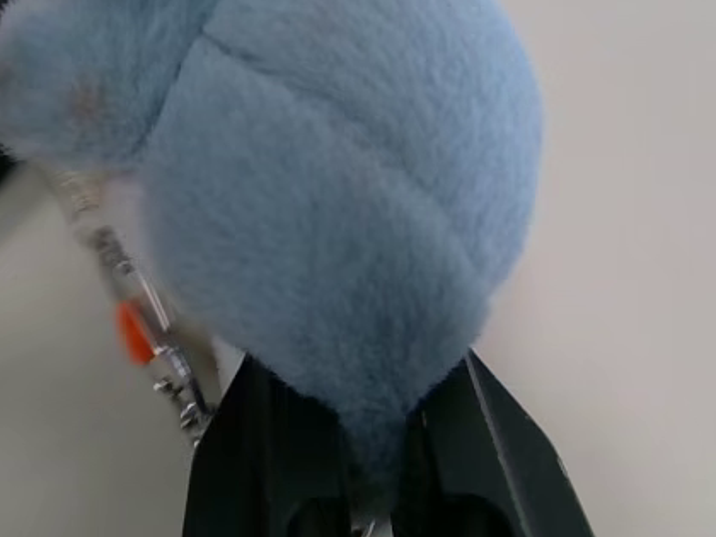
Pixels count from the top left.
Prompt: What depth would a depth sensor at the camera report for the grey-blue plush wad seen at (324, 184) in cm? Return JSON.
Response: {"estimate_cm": 6}

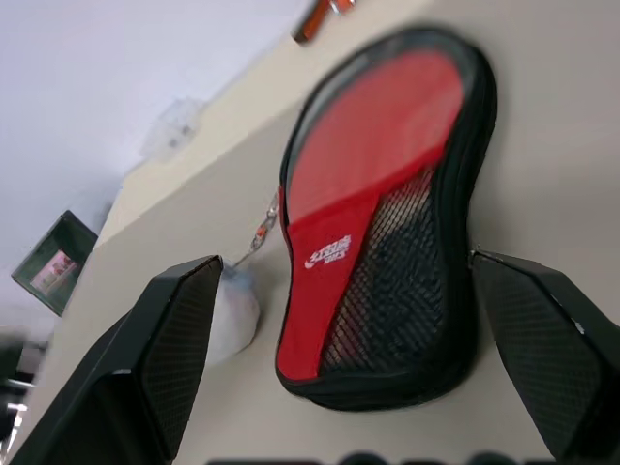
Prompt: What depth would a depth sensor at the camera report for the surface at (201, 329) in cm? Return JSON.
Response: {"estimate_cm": 9}

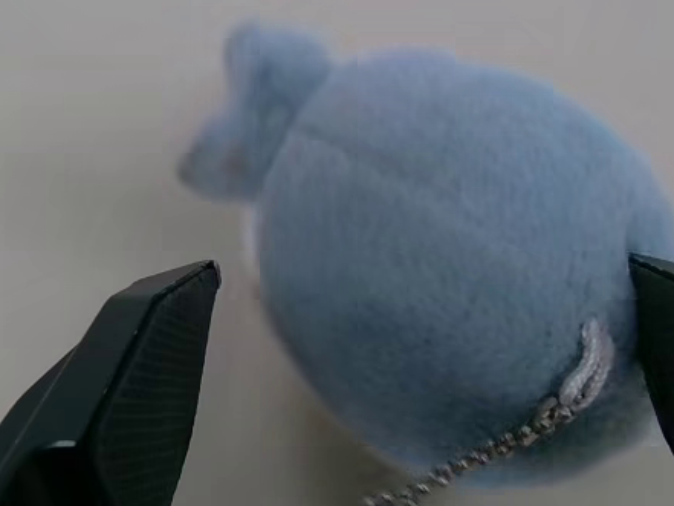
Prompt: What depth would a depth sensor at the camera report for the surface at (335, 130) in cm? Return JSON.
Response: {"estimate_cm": 10}

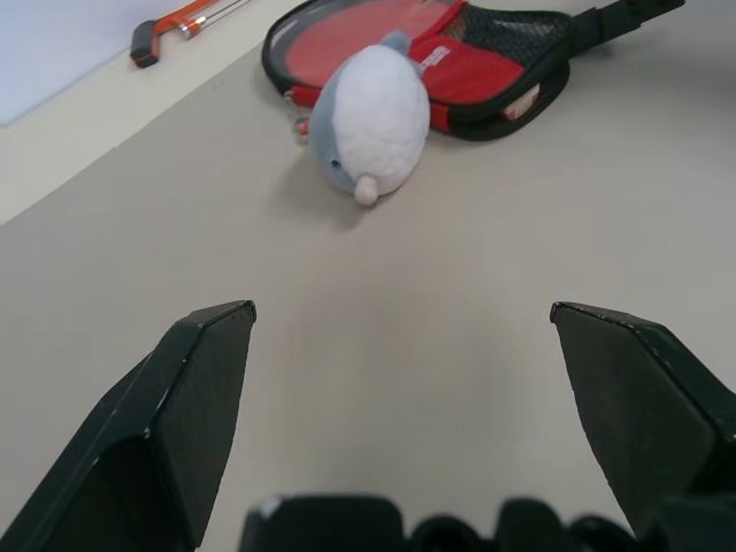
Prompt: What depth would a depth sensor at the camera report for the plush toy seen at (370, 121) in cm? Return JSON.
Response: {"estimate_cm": 24}

